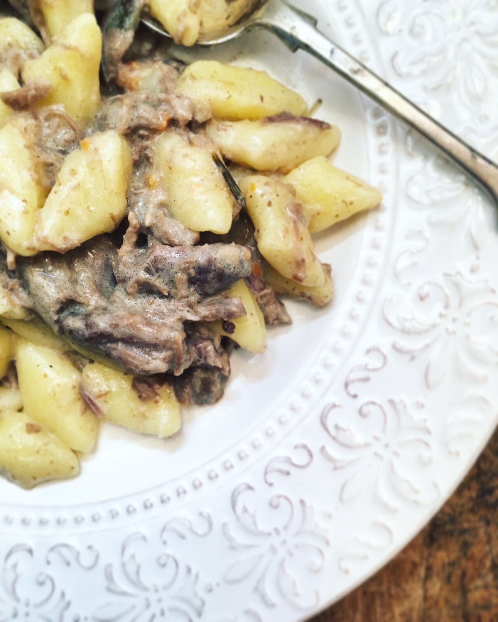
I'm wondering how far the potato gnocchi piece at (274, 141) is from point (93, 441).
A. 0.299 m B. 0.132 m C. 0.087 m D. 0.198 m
C.
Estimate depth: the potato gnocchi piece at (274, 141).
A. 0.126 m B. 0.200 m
B.
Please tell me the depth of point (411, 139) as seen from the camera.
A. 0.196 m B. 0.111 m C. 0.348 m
A.
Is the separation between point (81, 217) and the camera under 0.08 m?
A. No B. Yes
A.
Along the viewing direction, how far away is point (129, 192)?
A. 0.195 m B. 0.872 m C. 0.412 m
A.
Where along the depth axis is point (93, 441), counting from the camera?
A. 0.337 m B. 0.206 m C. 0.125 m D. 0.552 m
B.
